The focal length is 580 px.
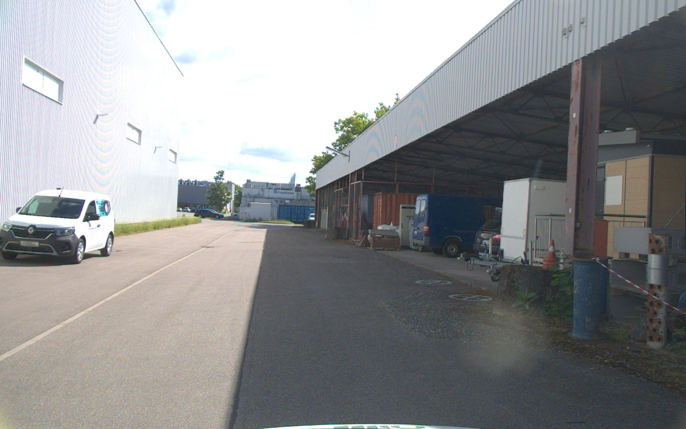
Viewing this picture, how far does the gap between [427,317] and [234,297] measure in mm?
3676

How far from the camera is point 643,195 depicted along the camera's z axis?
1057 centimetres

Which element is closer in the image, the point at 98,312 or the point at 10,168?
the point at 98,312

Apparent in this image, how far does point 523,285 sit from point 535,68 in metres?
4.11

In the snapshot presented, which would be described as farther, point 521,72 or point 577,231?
point 521,72

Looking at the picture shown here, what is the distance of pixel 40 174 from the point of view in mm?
24076

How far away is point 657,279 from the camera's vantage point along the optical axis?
8537 mm

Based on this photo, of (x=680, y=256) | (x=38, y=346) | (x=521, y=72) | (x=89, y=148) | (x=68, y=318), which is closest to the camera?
(x=38, y=346)

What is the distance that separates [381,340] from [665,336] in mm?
3372

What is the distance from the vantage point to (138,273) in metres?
13.9

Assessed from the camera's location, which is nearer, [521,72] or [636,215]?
[636,215]

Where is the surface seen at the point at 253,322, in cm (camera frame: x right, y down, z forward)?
(-133, 149, 809)

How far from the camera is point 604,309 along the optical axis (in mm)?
7376

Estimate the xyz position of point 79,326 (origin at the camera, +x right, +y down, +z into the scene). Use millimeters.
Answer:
(-3622, 1482, 7768)

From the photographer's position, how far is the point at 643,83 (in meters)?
15.6

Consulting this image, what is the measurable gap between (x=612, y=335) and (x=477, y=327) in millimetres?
1715

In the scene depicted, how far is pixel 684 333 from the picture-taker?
6.79m

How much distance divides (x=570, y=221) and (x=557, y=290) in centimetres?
115

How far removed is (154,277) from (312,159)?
5911 cm

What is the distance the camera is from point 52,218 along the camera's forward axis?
14.5 metres

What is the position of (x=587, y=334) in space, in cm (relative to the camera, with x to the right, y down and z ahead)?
(305, 150, 737)

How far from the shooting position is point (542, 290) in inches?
340

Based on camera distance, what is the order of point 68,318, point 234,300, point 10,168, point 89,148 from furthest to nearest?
point 89,148 → point 10,168 → point 234,300 → point 68,318
